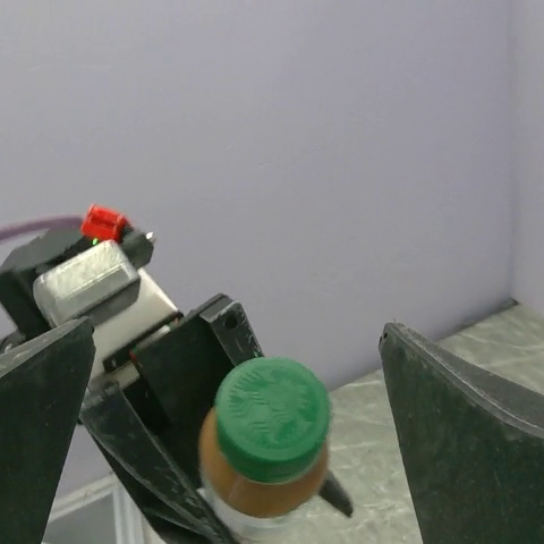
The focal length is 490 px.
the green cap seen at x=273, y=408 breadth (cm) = 3.7
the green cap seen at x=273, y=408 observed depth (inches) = 6.5
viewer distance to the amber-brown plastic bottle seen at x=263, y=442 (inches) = 6.3
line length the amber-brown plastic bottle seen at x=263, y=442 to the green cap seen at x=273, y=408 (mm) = 12
